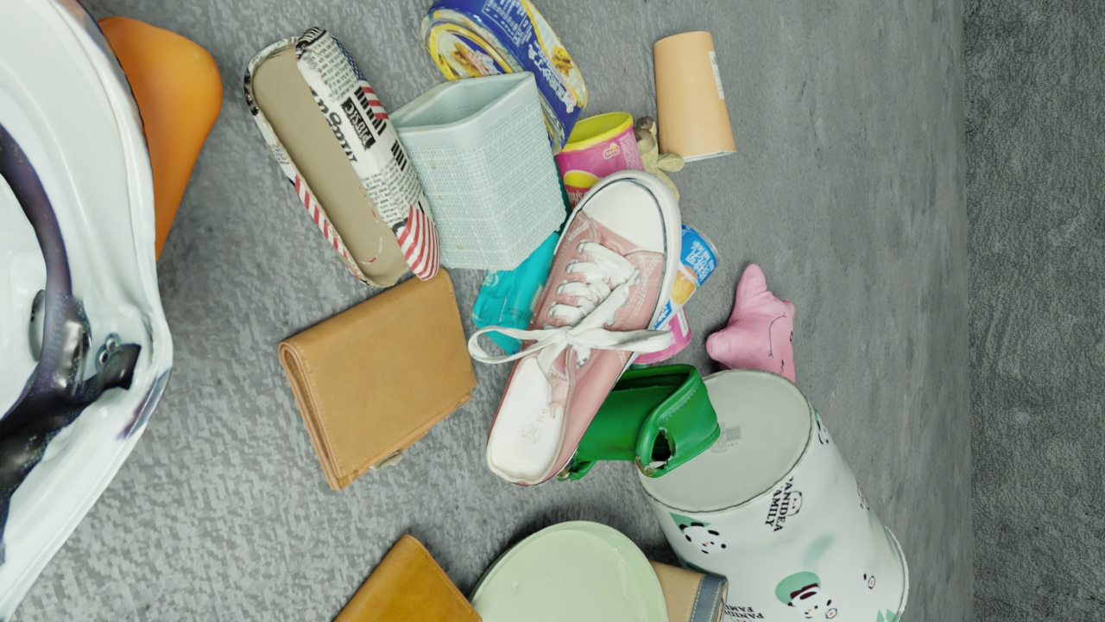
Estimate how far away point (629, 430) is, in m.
0.651
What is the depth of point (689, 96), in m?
0.771
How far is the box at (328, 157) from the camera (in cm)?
47.6
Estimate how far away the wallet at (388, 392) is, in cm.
52.5
